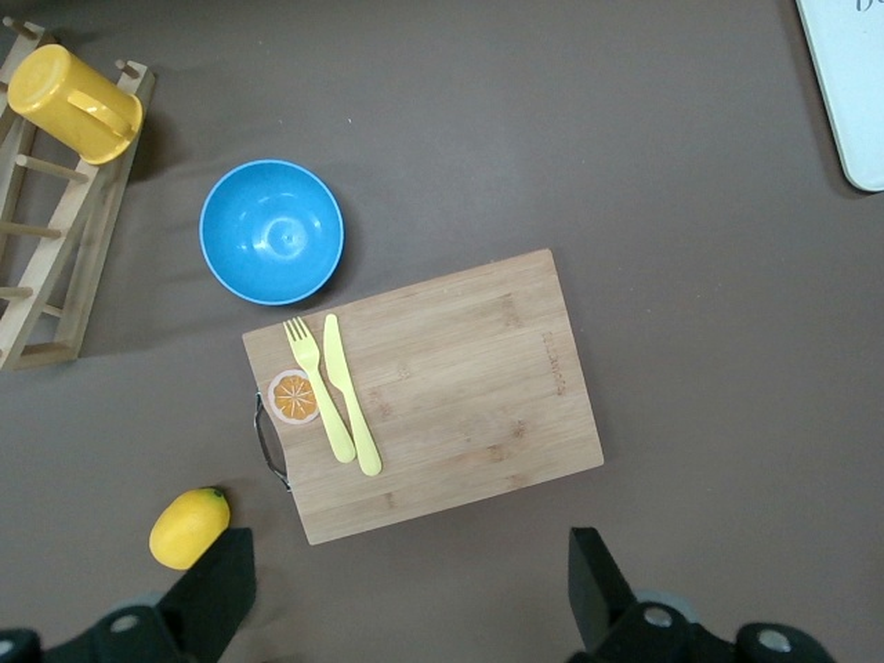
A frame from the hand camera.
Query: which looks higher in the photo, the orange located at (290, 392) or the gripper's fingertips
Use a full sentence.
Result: In the photo, the orange located at (290, 392) appears higher than the gripper's fingertips.
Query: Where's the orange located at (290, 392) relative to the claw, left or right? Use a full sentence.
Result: To grasp the orange located at (290, 392), the jaws have to slide left.
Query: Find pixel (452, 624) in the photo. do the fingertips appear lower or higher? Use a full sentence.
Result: In the photo, the fingertips appear higher than pixel (452, 624).
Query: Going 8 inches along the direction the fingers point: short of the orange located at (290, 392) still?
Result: Yes
